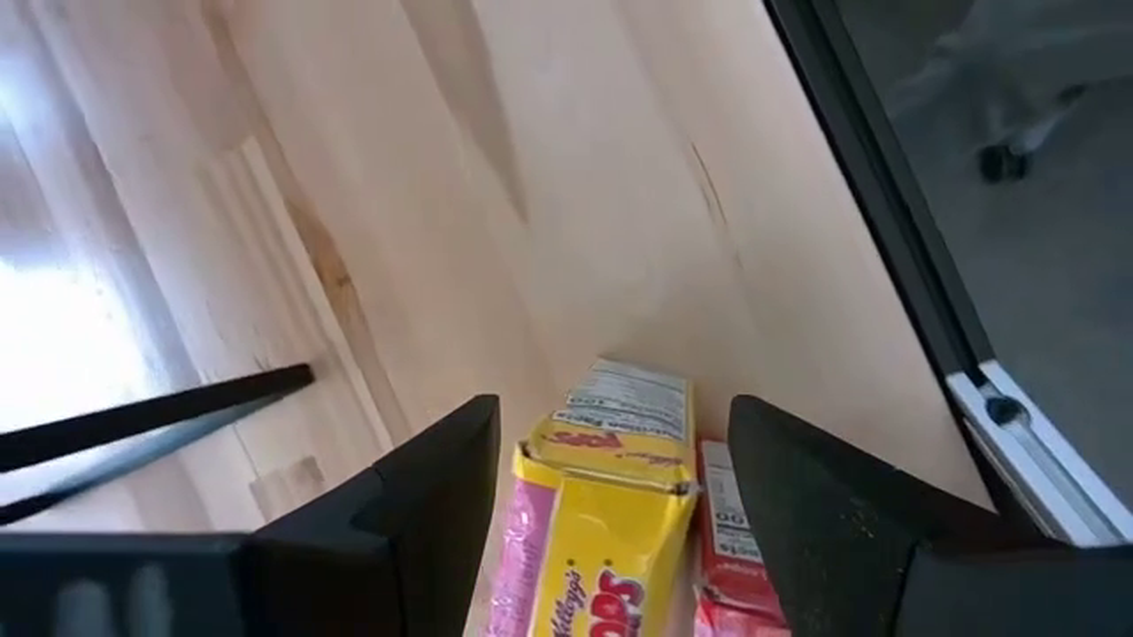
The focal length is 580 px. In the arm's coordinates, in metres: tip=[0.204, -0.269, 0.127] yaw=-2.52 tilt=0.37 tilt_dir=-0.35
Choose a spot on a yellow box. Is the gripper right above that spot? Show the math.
Yellow box: at (611, 514)
Spot straight below the gripper: (666, 351)
Error right in the picture ≈ -0.007 m
Error up in the picture ≈ -0.028 m
Picture right, in the arm's axes = (cos(yaw), sin(yaw)) = (cos(-2.52), sin(-2.52)) = (-0.813, -0.582)
Picture up, in the arm's axes = (-sin(yaw), cos(yaw)) = (0.582, -0.813)
Move = error right × picture right + error up × picture up = -0.007 × (-0.813, -0.582) + (-0.028) × (0.582, -0.813) = (-0.011, 0.027) m
New position = tip + move = (0.204, -0.269) + (-0.011, 0.027) = (0.193, -0.242) m
Distance to move = √((-0.011)² + 0.027²) = 0.029 m
Lined up (within 0.02 m)? 0.029 ≥ 0.02, so no
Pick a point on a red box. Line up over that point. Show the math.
Red box: at (723, 549)
Spot straight below the gripper: (666, 351)
Error right in the picture ≈ 0.021 m
Error up in the picture ≈ -0.045 m
Picture right, in the arm's axes = (cos(yaw), sin(yaw)) = (cos(-2.52), sin(-2.52)) = (-0.813, -0.582)
Picture up, in the arm's axes = (-sin(yaw), cos(yaw)) = (0.582, -0.813)
Move = error right × picture right + error up × picture up = 0.021 × (-0.813, -0.582) + (-0.045) × (0.582, -0.813) = (-0.043, 0.024) m
New position = tip + move = (0.204, -0.269) + (-0.043, 0.024) = (0.161, -0.245) m
Distance to move = √((-0.043)² + 0.024²) = 0.049 m
Lined up already (within 0.02 m)? 0.049 ≥ 0.02, so no
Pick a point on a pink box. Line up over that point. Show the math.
Pink box: at (501, 570)
Spot straight below the gripper: (666, 351)
Error right in the picture ≈ -0.037 m
Error up in the picture ≈ -0.048 m
Picture right, in the arm's axes = (cos(yaw), sin(yaw)) = (cos(-2.52), sin(-2.52)) = (-0.813, -0.582)
Picture up, in the arm's axes = (-sin(yaw), cos(yaw)) = (0.582, -0.813)
Move = error right × picture right + error up × picture up = -0.037 × (-0.813, -0.582) + (-0.048) × (0.582, -0.813) = (0.002, 0.061) m
New position = tip + move = (0.204, -0.269) + (0.002, 0.061) = (0.206, -0.208) m
Distance to move = √(0.002² + 0.061²) = 0.061 m
Lined up already (within 0.02 m)? 0.061 ≥ 0.02, so no
